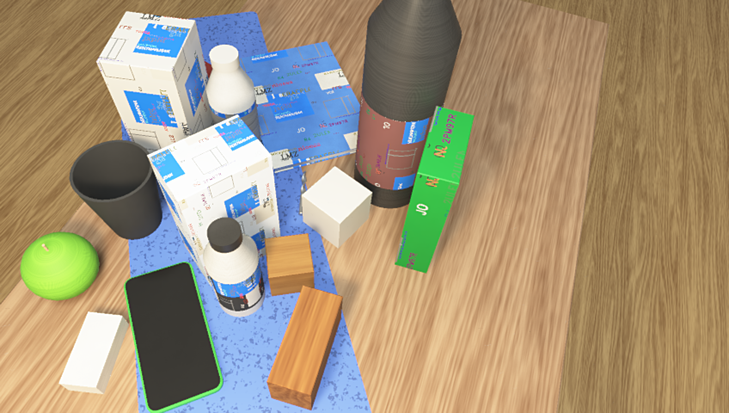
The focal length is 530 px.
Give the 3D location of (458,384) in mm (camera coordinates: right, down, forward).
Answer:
(96, 181, 542)

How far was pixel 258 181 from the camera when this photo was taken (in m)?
0.498

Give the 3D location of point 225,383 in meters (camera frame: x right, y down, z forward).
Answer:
(-0.138, 0.175, 0.526)

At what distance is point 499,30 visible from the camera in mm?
872

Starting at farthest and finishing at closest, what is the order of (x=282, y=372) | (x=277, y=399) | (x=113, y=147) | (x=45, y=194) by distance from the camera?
(x=45, y=194)
(x=113, y=147)
(x=277, y=399)
(x=282, y=372)

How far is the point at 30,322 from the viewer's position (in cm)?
54.7

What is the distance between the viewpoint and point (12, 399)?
50.4cm

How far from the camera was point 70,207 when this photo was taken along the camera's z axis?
139.8cm

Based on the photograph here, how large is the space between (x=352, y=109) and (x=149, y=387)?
1.397 feet

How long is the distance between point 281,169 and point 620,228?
1.160m

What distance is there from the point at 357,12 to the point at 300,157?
0.326 meters

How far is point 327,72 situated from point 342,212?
0.912 feet

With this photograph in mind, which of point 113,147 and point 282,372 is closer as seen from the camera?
point 282,372

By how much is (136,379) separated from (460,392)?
0.323 metres

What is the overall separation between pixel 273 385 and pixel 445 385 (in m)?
0.177

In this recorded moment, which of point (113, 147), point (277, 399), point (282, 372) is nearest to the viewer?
point (282, 372)

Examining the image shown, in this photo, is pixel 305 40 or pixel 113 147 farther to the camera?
pixel 305 40

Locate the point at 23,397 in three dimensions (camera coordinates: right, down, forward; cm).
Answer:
(-32.5, 18.2, 50.5)

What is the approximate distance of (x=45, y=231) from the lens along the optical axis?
1355 mm

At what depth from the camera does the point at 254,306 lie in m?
0.559

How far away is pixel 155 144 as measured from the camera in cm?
60.4

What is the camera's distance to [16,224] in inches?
53.49
